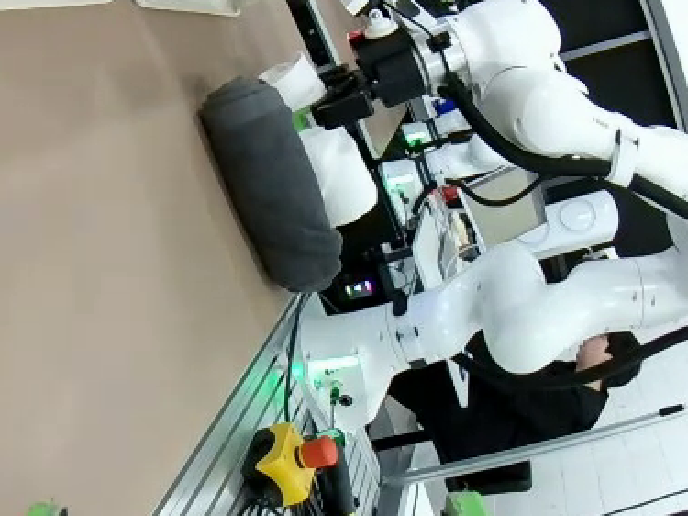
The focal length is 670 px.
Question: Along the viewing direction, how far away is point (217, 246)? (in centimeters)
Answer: 55.7 cm.

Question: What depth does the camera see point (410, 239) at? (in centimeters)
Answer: 215.0 cm.

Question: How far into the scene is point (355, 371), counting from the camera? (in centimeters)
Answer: 101.8 cm.

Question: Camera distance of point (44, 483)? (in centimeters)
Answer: 29.0 cm.

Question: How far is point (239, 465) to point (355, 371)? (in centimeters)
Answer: 29.7 cm.

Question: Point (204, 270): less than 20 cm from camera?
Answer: No.

